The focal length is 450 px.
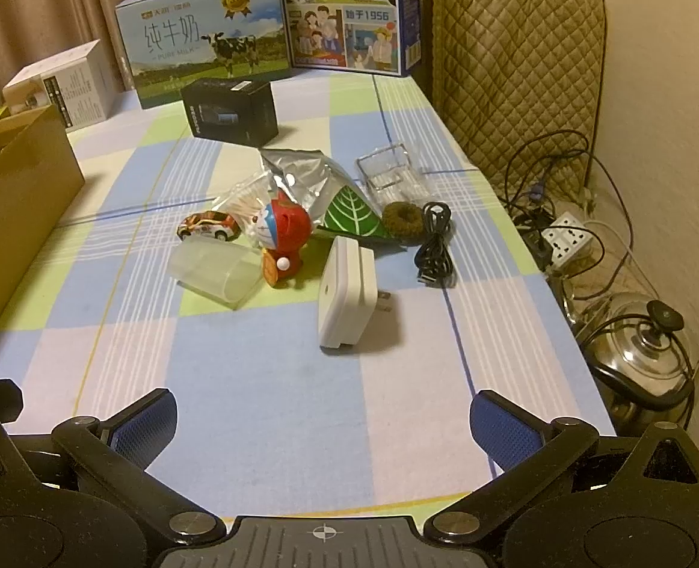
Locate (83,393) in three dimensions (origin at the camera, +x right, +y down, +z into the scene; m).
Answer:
(-0.207, 0.087, 0.300)

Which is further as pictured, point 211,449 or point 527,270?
point 527,270

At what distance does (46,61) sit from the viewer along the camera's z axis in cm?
62.8

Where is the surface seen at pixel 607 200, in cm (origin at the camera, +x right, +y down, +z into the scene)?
(58.8, -18.9, 88.4)

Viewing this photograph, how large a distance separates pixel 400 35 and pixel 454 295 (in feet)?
1.62

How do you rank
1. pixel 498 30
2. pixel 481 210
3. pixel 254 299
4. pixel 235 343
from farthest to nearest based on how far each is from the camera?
1. pixel 498 30
2. pixel 481 210
3. pixel 254 299
4. pixel 235 343

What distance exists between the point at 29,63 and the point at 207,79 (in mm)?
1466

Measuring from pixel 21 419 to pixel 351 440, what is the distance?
267 mm

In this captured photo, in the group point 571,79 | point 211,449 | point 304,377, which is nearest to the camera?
point 211,449

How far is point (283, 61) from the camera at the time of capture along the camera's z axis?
69.5cm

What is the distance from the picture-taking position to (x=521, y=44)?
742 mm

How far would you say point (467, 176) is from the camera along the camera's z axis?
47.5 cm

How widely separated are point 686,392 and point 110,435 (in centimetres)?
55.1

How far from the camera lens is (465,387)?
29.4 centimetres

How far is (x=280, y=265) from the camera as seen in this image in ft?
1.16

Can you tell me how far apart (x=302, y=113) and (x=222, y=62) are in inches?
7.90

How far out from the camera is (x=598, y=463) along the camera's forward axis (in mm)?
77

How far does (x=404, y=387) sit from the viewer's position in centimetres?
29.7

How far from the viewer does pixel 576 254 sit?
75.9 cm

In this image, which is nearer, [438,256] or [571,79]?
[438,256]

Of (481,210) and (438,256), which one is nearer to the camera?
(438,256)

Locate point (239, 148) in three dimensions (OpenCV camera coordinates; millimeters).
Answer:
(-142, -177, 553)

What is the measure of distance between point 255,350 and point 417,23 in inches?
24.74
